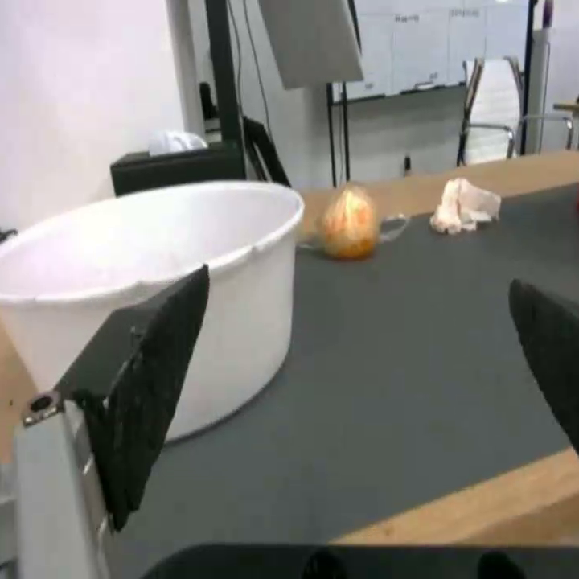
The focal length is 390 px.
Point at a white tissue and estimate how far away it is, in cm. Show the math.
Location: (469, 206)
Edges: (442, 201), (489, 221)
Apparent span = √((489 − 442)² + (221 − 201)²) = 51 px
True span ≈ 6.7 cm
Distance from the camera = focal length × true span / apparent span = 390 × 6.7 / 51 = 51.2 cm
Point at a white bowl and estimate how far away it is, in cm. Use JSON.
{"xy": [99, 258], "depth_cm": 36.2}
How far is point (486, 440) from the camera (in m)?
0.236
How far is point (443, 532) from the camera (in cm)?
19.4
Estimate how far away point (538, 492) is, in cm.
20.7
